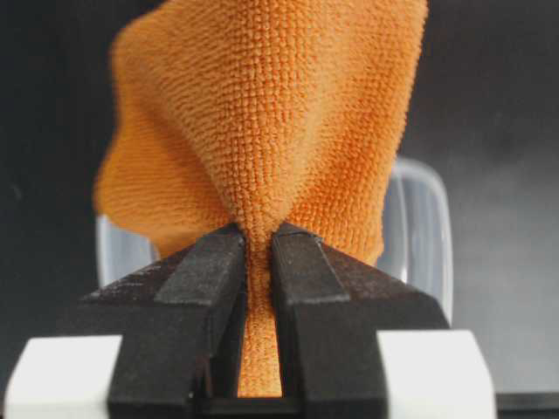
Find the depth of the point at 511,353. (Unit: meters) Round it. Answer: 0.41
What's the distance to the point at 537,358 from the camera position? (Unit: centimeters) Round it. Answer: 41
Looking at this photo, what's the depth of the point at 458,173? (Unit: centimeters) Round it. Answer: 38
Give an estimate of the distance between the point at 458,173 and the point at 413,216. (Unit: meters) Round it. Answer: 0.05
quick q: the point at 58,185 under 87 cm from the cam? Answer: Yes
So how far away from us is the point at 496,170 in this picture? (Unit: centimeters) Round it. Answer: 38
